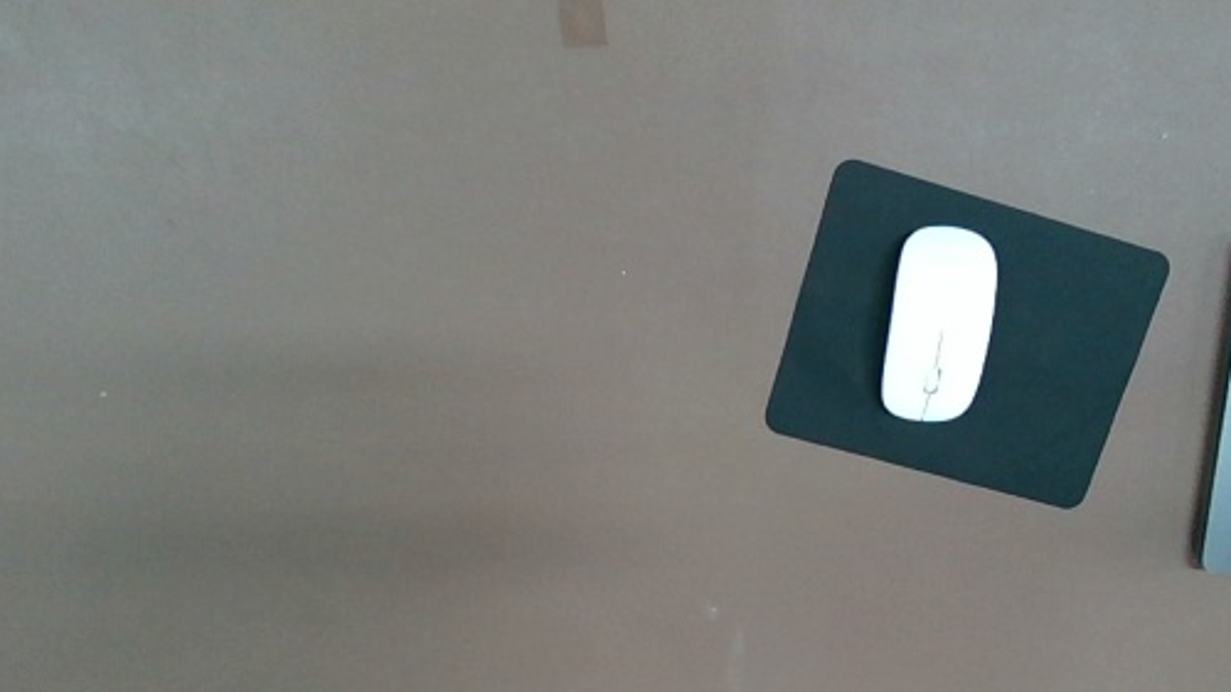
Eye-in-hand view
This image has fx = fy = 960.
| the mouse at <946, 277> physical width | 57 millimetres |
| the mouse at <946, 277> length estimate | 112 millimetres |
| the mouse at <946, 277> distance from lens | 534 millimetres |
